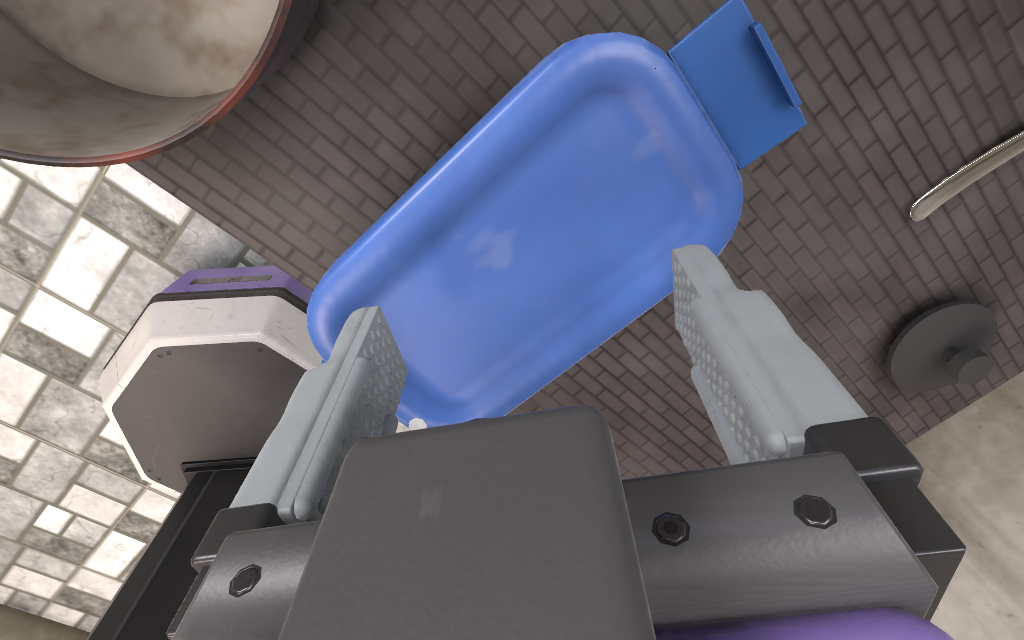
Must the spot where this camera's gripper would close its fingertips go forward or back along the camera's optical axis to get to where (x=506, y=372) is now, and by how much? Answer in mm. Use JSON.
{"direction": "forward", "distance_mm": 55}

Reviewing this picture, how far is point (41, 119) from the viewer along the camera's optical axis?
0.543 feet

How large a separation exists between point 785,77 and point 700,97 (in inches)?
0.99

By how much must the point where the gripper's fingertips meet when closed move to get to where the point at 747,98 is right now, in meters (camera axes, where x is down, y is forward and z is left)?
(-0.072, 0.006, -0.073)

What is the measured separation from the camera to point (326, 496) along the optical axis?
0.352ft

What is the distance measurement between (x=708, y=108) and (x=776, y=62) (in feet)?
0.074

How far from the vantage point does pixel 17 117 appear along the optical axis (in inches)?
6.36

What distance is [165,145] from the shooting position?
149mm

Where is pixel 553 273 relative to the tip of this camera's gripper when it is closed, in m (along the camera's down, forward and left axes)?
(-0.016, 0.034, -0.011)

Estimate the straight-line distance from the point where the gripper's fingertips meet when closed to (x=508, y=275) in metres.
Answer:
0.037

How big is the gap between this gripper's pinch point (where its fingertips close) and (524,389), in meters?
0.064

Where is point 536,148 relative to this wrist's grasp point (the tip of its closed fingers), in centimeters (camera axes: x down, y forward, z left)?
(-5.7, 1.1, -0.3)

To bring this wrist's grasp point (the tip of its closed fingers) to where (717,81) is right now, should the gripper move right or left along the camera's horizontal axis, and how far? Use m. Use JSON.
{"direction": "right", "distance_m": 0.062}

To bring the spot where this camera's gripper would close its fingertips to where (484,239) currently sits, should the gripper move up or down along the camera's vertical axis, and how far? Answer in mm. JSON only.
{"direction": "up", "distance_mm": 28}

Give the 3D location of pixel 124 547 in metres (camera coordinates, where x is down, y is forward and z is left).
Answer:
(0.626, 1.350, 1.067)

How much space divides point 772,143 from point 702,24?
4.8cm

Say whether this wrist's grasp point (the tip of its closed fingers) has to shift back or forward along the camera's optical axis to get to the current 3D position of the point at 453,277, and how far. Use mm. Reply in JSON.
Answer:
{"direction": "forward", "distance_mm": 32}

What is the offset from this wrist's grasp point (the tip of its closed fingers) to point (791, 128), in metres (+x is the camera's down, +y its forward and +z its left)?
(-0.064, 0.010, -0.091)

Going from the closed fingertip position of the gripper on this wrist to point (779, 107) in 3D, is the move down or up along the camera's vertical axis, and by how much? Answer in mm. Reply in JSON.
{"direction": "up", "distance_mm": 70}

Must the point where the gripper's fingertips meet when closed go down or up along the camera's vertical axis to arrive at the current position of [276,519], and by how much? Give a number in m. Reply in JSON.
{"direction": "down", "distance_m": 0.040}
